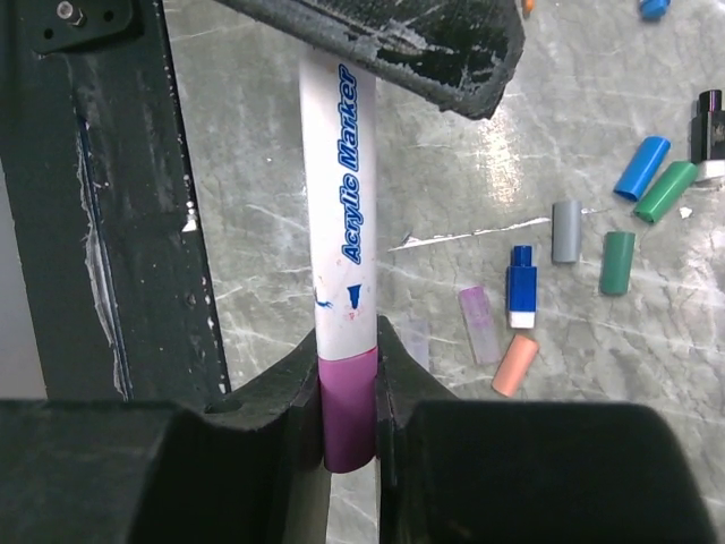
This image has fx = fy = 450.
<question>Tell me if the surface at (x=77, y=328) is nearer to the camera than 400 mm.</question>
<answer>yes</answer>
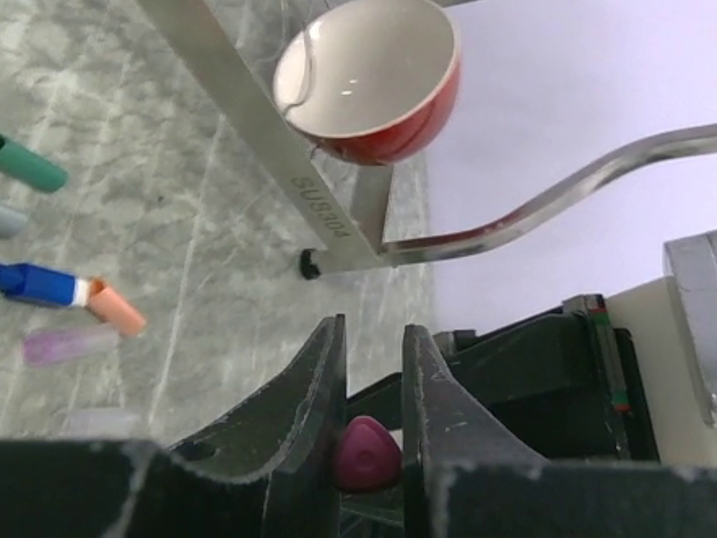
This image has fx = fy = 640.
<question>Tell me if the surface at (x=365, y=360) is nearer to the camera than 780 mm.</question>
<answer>yes</answer>
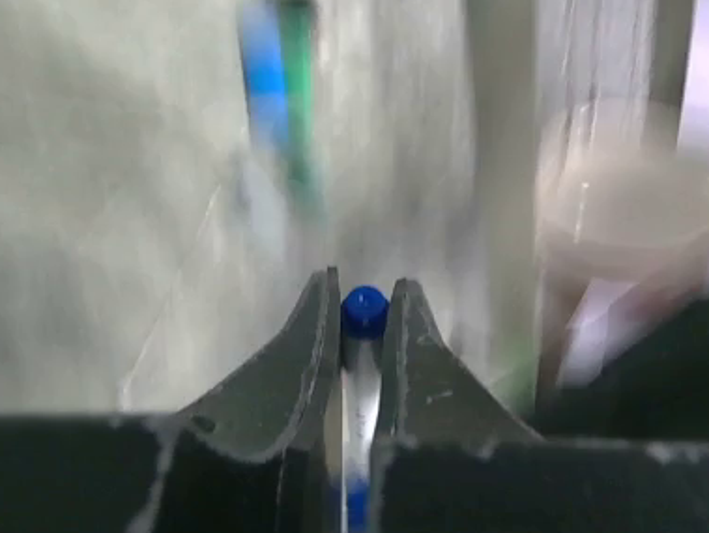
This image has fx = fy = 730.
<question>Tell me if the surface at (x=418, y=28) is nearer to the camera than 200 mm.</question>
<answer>no</answer>
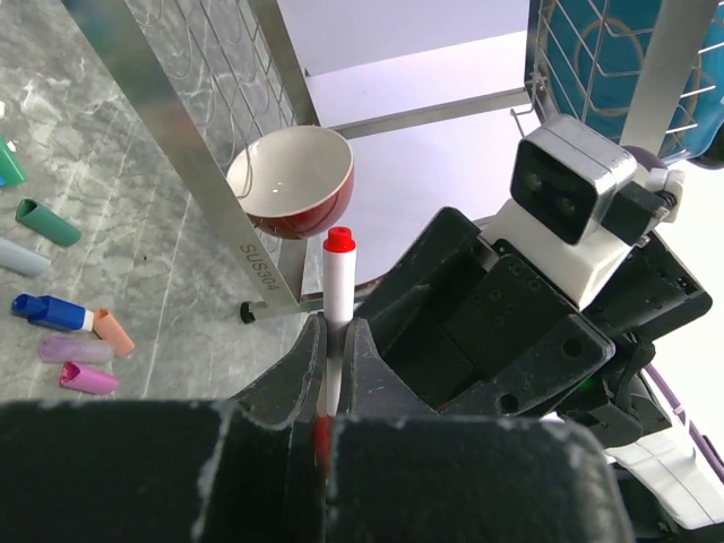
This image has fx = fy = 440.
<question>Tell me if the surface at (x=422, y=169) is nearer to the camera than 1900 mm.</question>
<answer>yes</answer>
